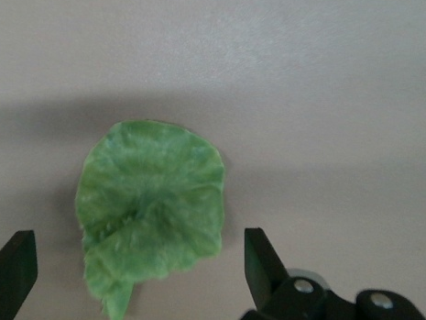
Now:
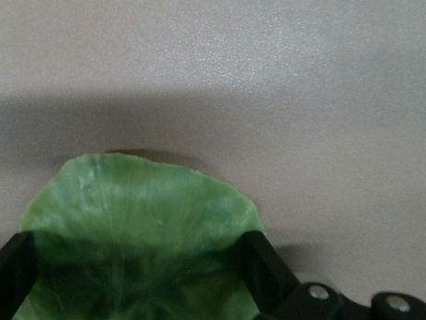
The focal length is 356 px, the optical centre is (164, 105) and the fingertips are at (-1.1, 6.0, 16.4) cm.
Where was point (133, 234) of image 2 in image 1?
[150, 161]
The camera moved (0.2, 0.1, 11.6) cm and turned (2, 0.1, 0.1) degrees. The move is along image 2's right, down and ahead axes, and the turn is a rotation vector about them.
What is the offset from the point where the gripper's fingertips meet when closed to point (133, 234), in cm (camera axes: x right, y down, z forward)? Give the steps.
Match in image 1: (150, 161)
Lens distortion: small
With the camera's turn undone = (150, 161) rotated by (-2, -0.1, -0.1) degrees = (149, 174)
Shift in y = 174 − 234 = -60 px
Pixels from centre = 174 − 105 = 69 px
Depth = (focal length × move down − pixels from centre × move ahead) ÷ shift = (356 × 0.1 − 69 × 11.6) ÷ (-60) = (35.6 − 800.4) ÷ (-60) = -764.8 ÷ (-60) = 12.7 cm
Right of the camera = (x − centre x) × depth ÷ focal length = (133 − 164) × 12.7 ÷ 356 = -1.1 cm
Down from the camera = (y − centre y) × depth ÷ focal length = (234 − 105) × 12.7 ÷ 356 = 4.6 cm
From the fingertips = (right, down, depth) − fingertips = (-1.1, 4.6, 12.7) − (-1.1, 6.0, 16.4) = (0.0, -1.4, -3.7) cm
Between the fingers? maybe
